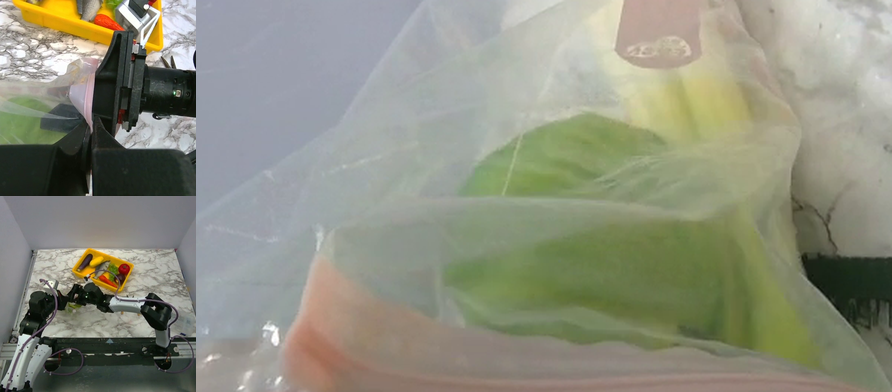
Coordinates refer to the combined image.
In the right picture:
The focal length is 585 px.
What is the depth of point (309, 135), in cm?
45.7
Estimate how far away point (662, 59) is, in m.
0.244
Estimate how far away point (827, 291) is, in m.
0.214
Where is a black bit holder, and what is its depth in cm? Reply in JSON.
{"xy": [868, 290], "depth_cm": 20.1}
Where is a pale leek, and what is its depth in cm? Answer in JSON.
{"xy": [712, 115], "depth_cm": 22.6}
